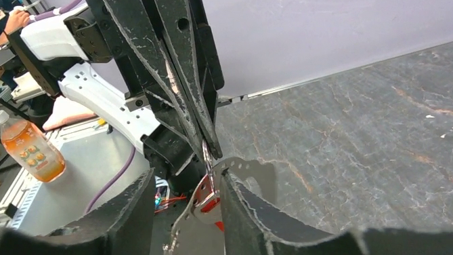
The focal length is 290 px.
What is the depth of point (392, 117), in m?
0.51
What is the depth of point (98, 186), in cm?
66.6
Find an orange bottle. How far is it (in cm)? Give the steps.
Position in the image: (29, 147)
Edge pixels: (14, 158), (40, 132)
Apparent size = sqrt((40 - 14)^2 + (158 - 132)^2) = 37 px
Actual size ≈ 8.3 cm
Distance = focal length * actual size / apparent size = 290 * 8.3 / 37 = 65.1 cm
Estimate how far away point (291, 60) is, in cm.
71.1
